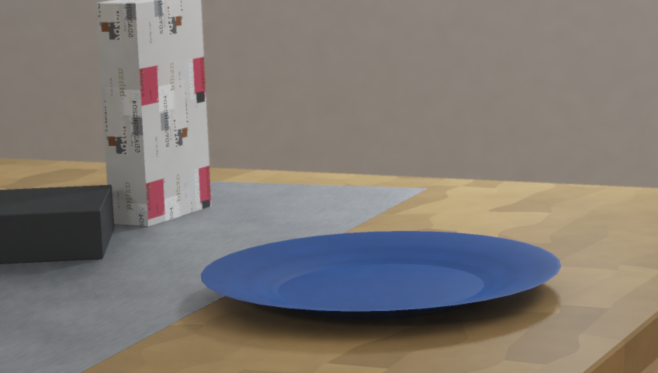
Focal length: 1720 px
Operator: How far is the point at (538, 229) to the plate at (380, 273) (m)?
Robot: 0.19
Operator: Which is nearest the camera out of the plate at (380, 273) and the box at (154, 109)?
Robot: plate
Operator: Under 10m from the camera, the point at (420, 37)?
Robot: yes
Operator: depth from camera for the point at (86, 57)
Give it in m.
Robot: 5.04
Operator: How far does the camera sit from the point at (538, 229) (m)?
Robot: 1.32
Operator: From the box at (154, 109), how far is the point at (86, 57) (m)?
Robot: 3.71
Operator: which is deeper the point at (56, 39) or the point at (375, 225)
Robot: point at (56, 39)
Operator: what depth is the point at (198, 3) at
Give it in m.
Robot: 1.44
